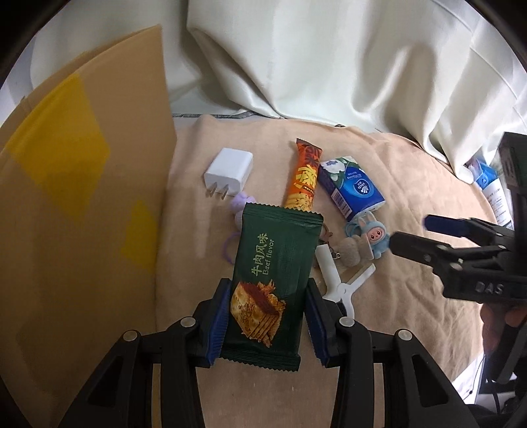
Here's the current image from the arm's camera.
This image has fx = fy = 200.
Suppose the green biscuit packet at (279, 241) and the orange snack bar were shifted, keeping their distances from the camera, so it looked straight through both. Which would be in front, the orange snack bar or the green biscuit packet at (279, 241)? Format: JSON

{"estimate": "the green biscuit packet"}

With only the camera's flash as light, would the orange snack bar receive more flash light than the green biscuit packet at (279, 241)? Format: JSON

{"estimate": "no"}

